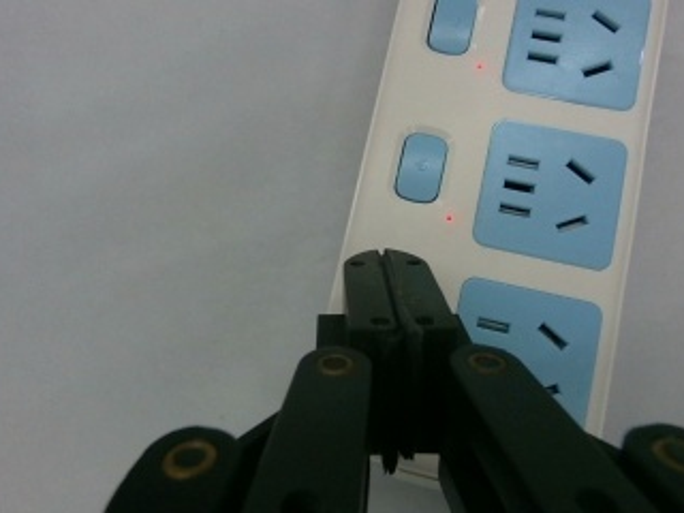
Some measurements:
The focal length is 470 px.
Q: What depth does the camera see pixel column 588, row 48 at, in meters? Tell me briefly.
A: Pixel column 588, row 48 has a depth from the camera of 0.122 m.
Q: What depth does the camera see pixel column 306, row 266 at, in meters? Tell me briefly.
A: Pixel column 306, row 266 has a depth from the camera of 0.150 m.
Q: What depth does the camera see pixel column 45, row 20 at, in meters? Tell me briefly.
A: Pixel column 45, row 20 has a depth from the camera of 0.169 m.
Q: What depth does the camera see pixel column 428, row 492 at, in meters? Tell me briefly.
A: Pixel column 428, row 492 has a depth from the camera of 0.135 m.
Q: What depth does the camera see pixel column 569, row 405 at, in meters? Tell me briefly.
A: Pixel column 569, row 405 has a depth from the camera of 0.111 m.
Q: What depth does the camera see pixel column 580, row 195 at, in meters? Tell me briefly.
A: Pixel column 580, row 195 has a depth from the camera of 0.116 m.
